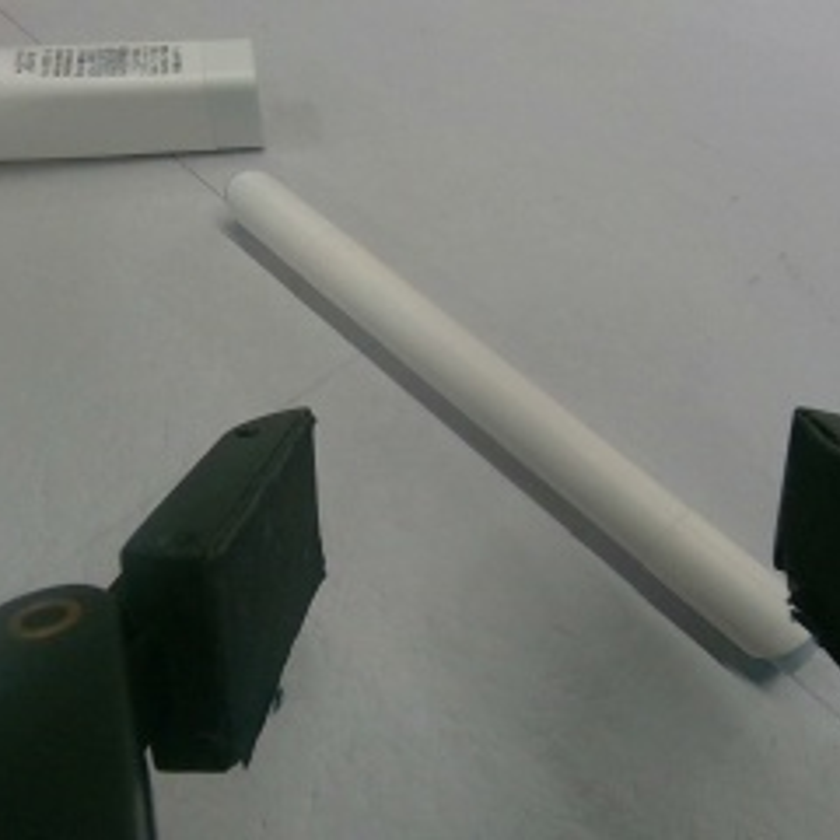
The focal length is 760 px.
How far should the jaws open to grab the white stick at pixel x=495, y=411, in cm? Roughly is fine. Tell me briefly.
The white stick at pixel x=495, y=411 is approximately 1 cm in width.
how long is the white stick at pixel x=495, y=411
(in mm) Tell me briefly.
Tip to tip, the white stick at pixel x=495, y=411 measures about 144 mm.
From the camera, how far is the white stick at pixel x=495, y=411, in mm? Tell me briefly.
In camera coordinates, the white stick at pixel x=495, y=411 has a depth of 142 mm.
